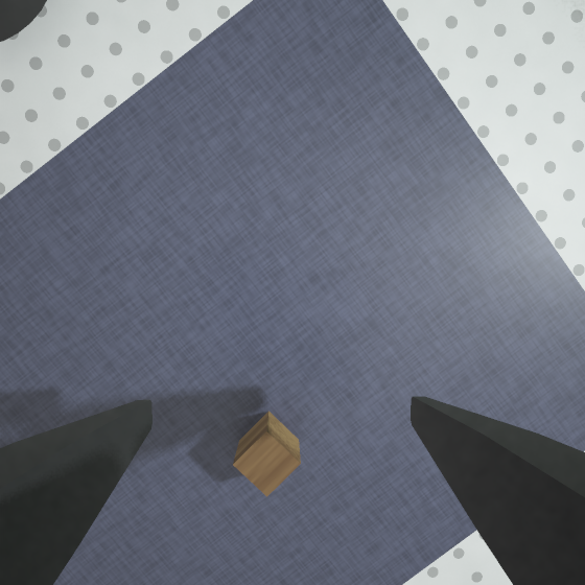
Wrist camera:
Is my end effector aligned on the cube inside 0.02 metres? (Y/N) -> N.
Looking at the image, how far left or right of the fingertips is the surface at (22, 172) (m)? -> 0.129 to the left
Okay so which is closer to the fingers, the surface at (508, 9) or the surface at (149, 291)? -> surface at (149, 291)
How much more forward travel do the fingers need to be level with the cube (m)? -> 0.029
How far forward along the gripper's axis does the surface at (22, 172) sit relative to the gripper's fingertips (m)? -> 0.052
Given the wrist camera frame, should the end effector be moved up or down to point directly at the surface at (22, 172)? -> up
